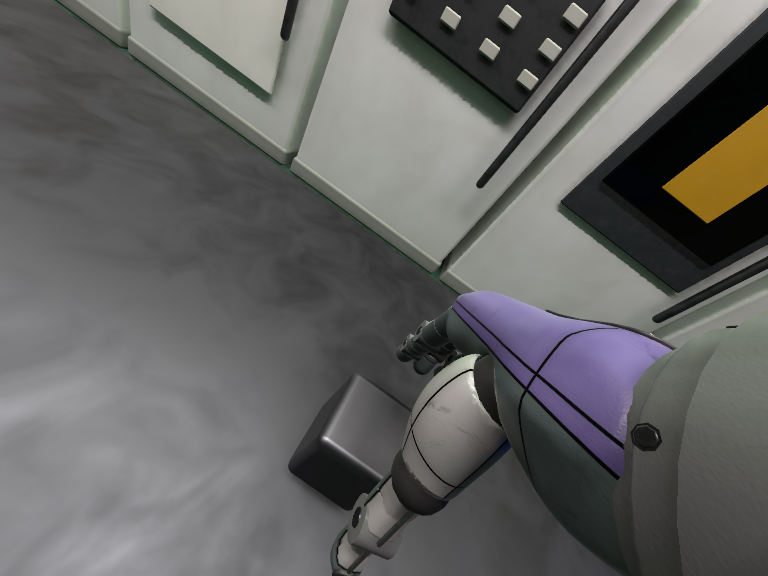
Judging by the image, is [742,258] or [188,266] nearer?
[188,266]

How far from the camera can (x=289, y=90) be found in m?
1.388

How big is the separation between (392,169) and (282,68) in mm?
706

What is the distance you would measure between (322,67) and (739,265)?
2.080m

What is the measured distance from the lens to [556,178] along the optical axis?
1228 mm

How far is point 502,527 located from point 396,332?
181 mm

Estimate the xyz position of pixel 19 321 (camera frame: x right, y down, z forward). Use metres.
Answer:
(-0.203, 0.019, 0.155)

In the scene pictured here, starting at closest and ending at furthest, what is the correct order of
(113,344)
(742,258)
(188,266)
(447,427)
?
1. (447,427)
2. (113,344)
3. (188,266)
4. (742,258)

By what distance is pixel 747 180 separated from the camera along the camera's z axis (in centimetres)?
101.9

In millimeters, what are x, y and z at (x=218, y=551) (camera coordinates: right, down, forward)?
(-82, 130, 138)

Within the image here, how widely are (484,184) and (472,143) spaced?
0.632ft

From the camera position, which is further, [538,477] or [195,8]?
[195,8]

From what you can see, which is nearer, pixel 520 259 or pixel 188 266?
pixel 188 266

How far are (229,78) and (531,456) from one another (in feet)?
6.484

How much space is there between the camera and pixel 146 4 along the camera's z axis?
1.390 meters

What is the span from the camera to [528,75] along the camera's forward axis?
1.047 metres

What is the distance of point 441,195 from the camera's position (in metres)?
1.420

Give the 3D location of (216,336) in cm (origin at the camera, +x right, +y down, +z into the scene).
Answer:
(-12.2, 3.5, 20.3)

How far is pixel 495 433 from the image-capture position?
0.078 m

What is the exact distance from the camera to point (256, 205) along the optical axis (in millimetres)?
319

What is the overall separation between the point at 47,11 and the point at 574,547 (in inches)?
32.98

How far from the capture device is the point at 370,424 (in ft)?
0.509

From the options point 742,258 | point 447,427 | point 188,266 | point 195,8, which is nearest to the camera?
point 447,427
